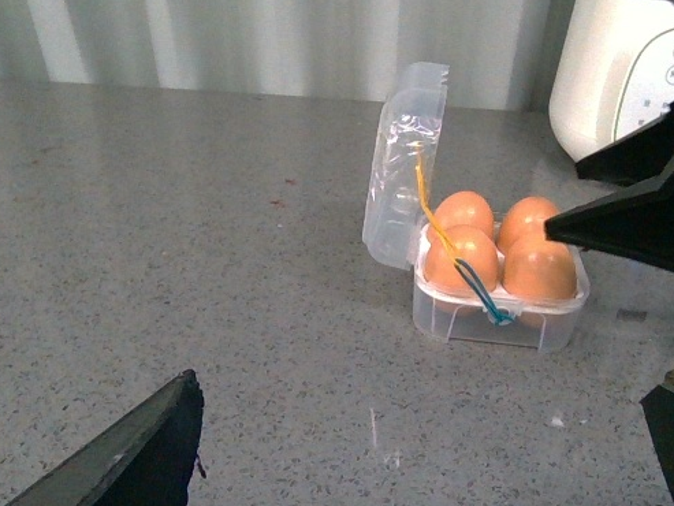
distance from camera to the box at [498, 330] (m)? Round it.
0.31 meters
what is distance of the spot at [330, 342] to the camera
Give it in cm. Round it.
32 centimeters
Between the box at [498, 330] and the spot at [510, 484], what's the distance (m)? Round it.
0.10 meters
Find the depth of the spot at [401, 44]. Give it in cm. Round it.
73 centimeters
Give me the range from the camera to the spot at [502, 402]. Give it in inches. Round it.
11 inches
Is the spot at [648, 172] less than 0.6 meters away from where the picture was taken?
yes
